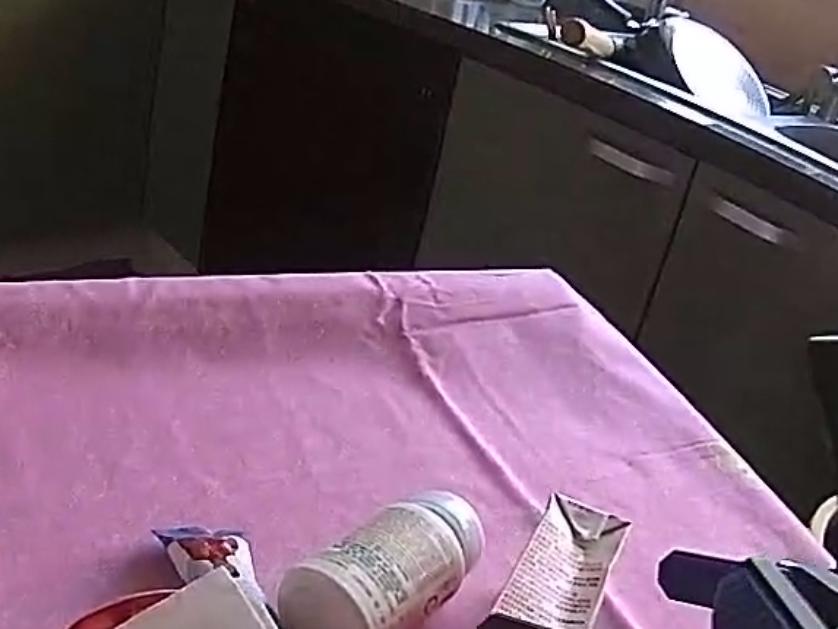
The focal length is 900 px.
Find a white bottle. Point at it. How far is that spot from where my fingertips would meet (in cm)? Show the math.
Where the fingertips would meet: pixel (337, 555), depth ≈ 13.1 cm
White bottle: pixel (360, 593), depth ≈ 31.4 cm
Ahead = object depth − fingertip depth = 31.4 − 13.1 = 18.3 cm
Right of the fingertips ≈ 0.8 cm
Down from the fingertips ≈ 6.3 cm
Total distance = √(ahead² + right² + down²) = √(18.3² + 0.8² + 6.3²) = 19.4 cm
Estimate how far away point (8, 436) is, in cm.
41.7
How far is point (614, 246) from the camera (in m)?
1.110
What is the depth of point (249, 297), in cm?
53.8
